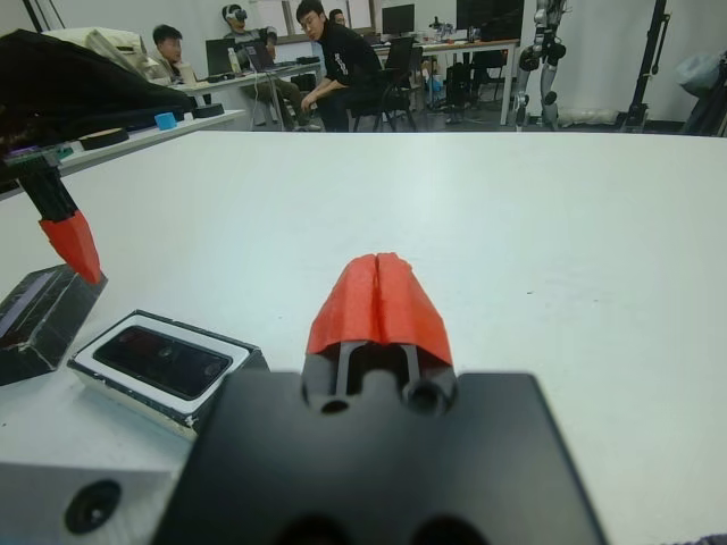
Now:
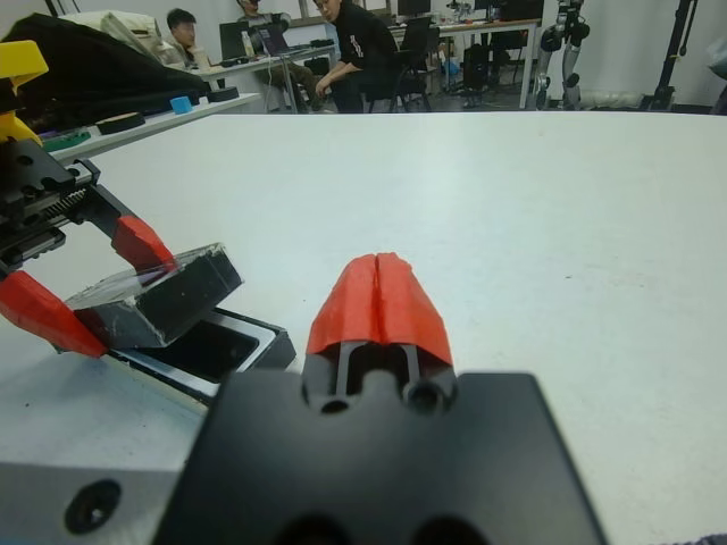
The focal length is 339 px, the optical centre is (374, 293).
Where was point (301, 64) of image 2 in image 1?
[287, 80]
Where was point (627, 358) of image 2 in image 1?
[582, 369]
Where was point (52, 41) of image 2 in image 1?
[36, 57]
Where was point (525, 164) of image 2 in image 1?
[497, 182]
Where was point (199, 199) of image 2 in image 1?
[180, 216]
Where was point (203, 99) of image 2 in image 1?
[188, 115]
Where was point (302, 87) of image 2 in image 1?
[289, 103]
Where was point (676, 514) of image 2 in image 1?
[621, 518]
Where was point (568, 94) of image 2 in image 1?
[546, 112]
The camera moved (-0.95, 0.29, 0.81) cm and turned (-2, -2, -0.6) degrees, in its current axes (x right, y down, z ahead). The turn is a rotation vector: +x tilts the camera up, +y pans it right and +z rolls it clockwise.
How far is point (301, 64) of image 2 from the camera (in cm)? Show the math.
In image 1: (287, 80)
Lens distortion: small
Corrected for the turn = (287, 80) rotated by (2, 2, 0.6) degrees = (300, 64)
Shift in x = 300 - 301 = -1 px, too small to triangulate
Depth by eye ≈ 313.7 cm
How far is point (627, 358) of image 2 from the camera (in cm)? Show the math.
In image 1: (582, 369)
Lens distortion: small
Corrected for the turn = (582, 369) rotated by (2, 2, 0.6) degrees = (596, 360)
Shift in x = 596 - 627 = -31 px
Pixels from centre = 596 - 374 = 222 px
Depth = (focal length * move right - pixels from centre * move ahead) / shift = (339 * (-0.95) - 222 * 0.81) / (-31) = (-322.05 - 179.82) / (-31) = -501.87 / (-31) = 16.2 cm
